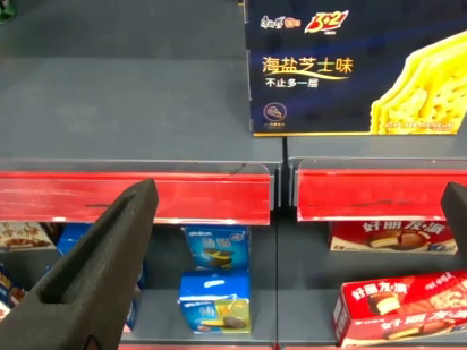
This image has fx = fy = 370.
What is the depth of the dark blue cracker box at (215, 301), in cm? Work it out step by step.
Physical span: about 9.8 cm
Opposite edges: (178, 303), (248, 301)
Span in pixels = sqrt((248 - 178)^2 + (303 - 301)^2) = 70 px
Depth = focal length * physical span / span in pixels = 370 * 9.8 / 70 = 51.8 cm
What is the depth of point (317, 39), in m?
0.220
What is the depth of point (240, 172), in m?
0.266
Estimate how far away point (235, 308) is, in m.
0.527
